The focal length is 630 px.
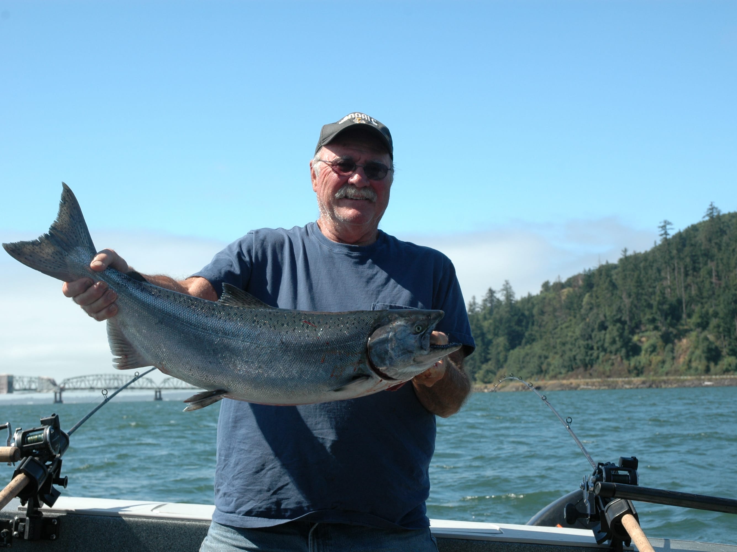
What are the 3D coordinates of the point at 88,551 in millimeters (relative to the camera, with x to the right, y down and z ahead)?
(-2032, 1999, 4564)

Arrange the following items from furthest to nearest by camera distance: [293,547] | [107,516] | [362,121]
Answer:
[107,516] → [362,121] → [293,547]

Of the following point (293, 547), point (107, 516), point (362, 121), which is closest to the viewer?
point (293, 547)

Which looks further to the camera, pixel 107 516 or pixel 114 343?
pixel 107 516

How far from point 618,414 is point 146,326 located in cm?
4117

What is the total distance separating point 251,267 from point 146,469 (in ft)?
61.5

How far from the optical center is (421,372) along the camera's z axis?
3271 mm

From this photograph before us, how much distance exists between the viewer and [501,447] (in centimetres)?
2152

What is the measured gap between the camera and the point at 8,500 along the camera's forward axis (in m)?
3.84

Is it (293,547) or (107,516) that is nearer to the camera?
(293,547)

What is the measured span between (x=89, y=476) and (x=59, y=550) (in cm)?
1592

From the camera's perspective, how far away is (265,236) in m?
3.86

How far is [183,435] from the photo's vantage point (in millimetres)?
35704

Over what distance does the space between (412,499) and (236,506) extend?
0.92m

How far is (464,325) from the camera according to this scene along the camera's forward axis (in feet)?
12.6

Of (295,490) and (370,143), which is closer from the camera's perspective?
(295,490)

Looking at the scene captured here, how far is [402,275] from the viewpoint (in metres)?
3.79

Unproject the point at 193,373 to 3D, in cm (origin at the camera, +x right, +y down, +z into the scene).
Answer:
(-89, 50, 321)

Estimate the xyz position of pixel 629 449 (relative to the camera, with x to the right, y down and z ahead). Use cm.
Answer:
(875, 582, 2142)

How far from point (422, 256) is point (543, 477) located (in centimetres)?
1365

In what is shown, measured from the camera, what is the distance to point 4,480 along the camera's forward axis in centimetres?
1778

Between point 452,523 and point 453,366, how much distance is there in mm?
1780

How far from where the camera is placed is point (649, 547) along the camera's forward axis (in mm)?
3495
